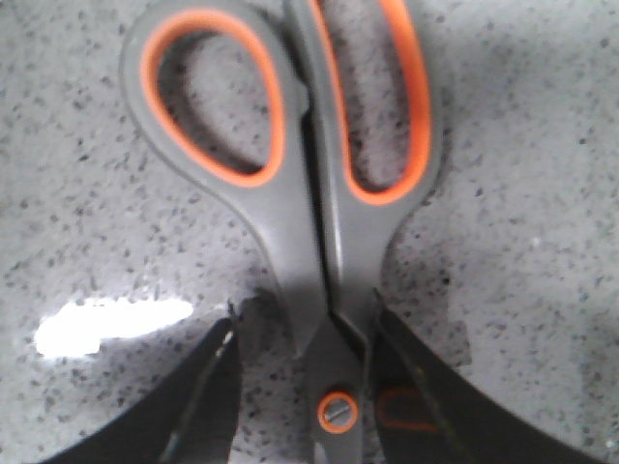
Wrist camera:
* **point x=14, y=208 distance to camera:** 12.1 cm
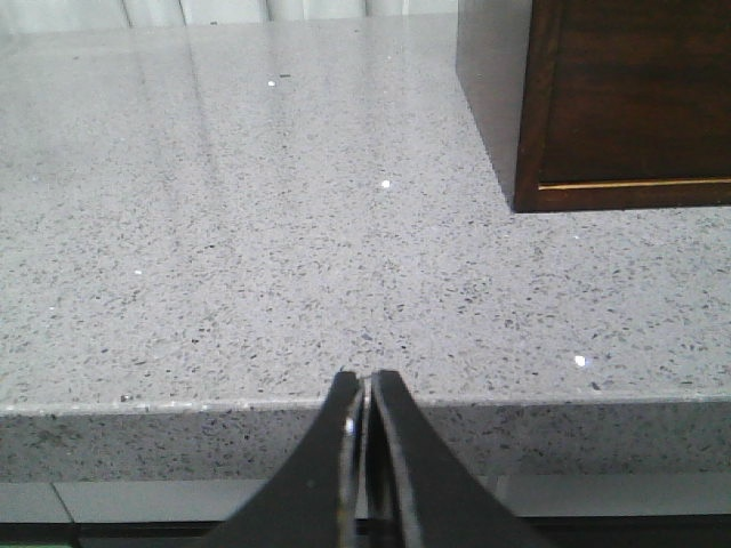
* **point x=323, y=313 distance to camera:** 22.6 cm
